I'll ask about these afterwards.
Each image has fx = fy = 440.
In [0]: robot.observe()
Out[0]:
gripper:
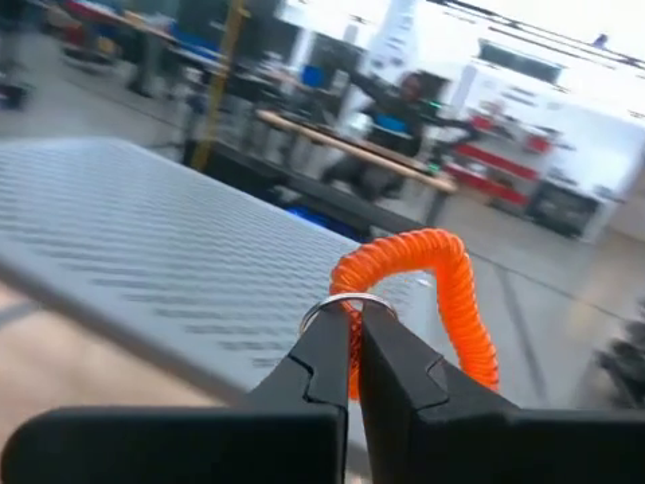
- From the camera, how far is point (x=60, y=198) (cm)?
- It's 26 centimeters away.
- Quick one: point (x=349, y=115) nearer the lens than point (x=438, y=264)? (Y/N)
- N
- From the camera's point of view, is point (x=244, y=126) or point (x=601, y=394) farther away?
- That would be point (x=244, y=126).
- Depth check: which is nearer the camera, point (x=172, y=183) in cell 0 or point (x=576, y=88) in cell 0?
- Should be point (x=172, y=183) in cell 0.
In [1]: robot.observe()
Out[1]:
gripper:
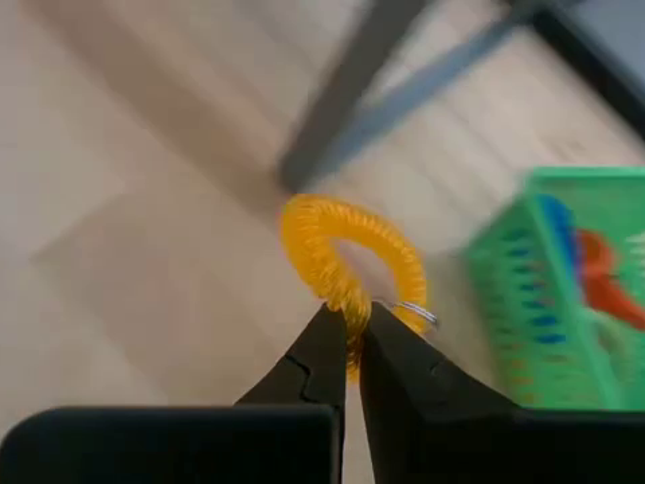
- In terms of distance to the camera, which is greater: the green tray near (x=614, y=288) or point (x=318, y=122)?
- The farther one is the green tray near (x=614, y=288).
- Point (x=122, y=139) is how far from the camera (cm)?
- Looks like 17 centimeters.
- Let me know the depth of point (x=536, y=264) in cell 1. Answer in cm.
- Estimated at 17 centimeters.
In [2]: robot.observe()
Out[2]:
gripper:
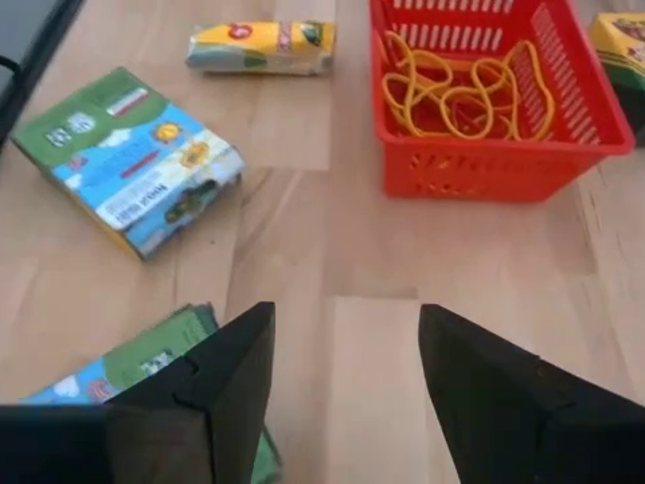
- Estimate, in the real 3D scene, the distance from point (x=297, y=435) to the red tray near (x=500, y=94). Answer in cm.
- Approximately 24 centimeters.
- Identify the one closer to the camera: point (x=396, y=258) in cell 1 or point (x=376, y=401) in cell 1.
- point (x=376, y=401) in cell 1
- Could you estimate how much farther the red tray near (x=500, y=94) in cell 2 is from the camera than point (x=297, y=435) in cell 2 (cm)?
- About 10 centimeters.
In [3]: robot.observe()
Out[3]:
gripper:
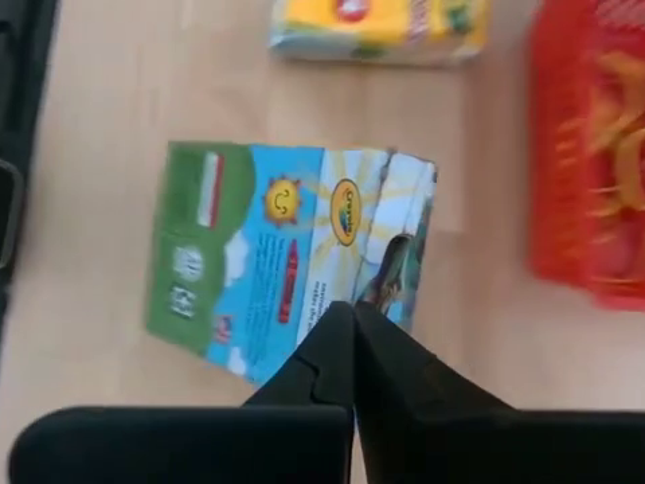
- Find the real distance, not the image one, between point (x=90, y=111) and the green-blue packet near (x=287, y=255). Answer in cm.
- Approximately 14 centimeters.
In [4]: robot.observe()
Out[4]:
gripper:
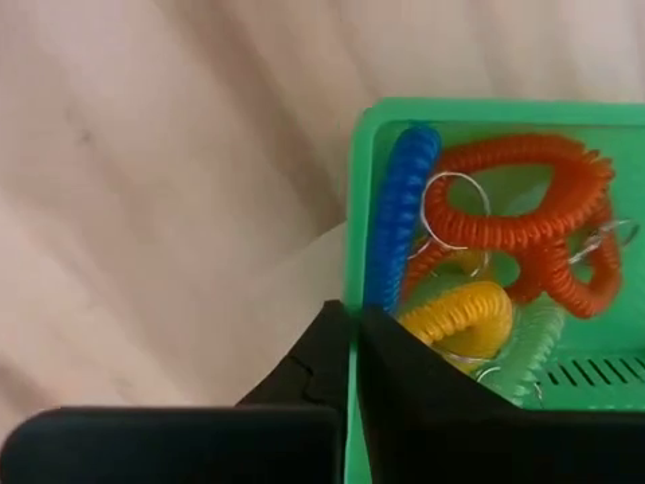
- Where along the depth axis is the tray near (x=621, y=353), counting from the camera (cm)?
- That's 18 centimeters.
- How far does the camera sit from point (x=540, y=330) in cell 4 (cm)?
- Somewhere near 15 centimeters.
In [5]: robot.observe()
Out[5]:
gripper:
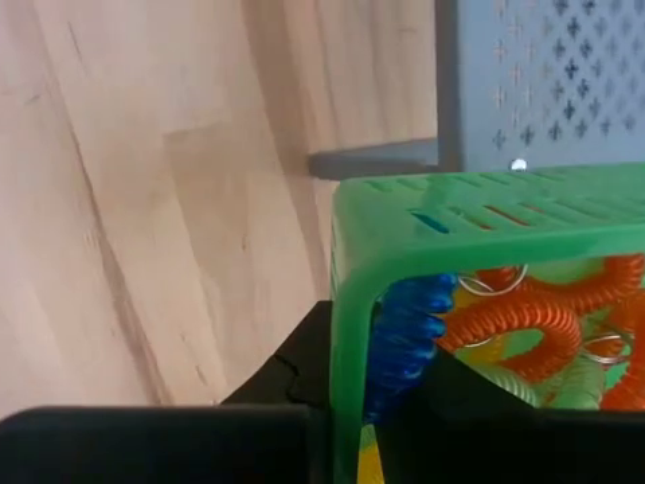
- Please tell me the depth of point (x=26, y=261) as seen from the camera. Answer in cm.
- Around 24 centimeters.
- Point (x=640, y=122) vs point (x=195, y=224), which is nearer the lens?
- Point (x=640, y=122) is closer to the camera.
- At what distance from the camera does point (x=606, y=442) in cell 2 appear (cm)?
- Maybe 5 centimeters.
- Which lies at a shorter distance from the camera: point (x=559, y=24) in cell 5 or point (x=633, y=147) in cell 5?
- Point (x=559, y=24) in cell 5.
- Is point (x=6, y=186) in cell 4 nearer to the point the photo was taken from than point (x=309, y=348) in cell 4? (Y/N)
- N
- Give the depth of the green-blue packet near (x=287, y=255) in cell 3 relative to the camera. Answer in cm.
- Depth: 13 centimeters.
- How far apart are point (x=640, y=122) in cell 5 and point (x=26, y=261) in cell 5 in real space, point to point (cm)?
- It's about 33 centimeters.
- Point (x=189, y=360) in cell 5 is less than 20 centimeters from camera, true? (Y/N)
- N
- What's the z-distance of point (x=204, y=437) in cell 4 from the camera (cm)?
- 3 centimeters, roughly.
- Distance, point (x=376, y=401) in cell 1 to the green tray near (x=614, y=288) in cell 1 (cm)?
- About 18 centimeters, straight-line.
